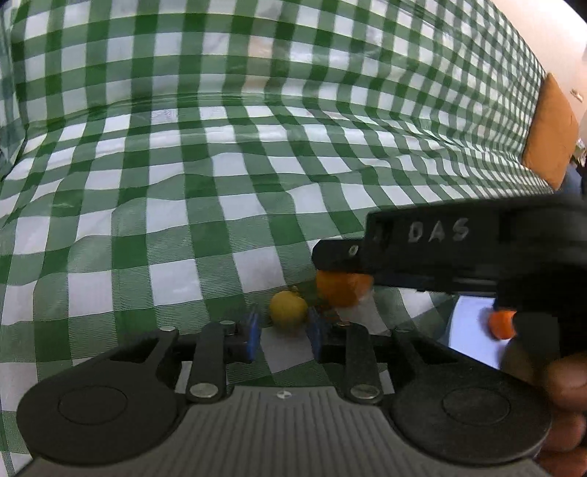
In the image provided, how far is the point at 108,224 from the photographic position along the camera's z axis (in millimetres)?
175

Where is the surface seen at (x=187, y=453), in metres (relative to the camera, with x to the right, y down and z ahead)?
(-0.019, 0.040, 0.038)

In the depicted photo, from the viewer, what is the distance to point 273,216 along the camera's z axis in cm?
22.5

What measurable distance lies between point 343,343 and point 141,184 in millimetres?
207

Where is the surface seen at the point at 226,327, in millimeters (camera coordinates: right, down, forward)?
(-23, 32, 101)

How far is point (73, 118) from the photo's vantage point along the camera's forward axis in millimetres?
239

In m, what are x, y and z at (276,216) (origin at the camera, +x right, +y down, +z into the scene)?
(-0.008, -0.024, 0.226)

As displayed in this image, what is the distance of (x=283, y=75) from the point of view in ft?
1.099

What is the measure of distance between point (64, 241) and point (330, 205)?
23.1cm

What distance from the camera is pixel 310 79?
355 mm

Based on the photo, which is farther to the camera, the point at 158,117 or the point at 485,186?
the point at 485,186

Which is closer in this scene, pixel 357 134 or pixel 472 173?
pixel 357 134

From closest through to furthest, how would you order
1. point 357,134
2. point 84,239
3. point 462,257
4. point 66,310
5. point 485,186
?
point 462,257 < point 66,310 < point 84,239 < point 357,134 < point 485,186

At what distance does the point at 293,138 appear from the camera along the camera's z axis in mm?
309

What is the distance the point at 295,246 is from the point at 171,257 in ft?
0.310

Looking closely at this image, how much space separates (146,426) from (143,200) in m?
0.193

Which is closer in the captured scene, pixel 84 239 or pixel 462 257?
pixel 462 257

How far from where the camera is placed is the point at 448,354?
0.234 feet

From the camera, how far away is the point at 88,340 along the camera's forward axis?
0.124 meters

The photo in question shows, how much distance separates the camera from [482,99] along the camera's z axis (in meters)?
0.478

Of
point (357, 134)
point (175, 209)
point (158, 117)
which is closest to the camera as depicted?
point (175, 209)

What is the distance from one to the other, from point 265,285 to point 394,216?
0.395ft

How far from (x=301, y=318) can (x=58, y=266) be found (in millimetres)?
171
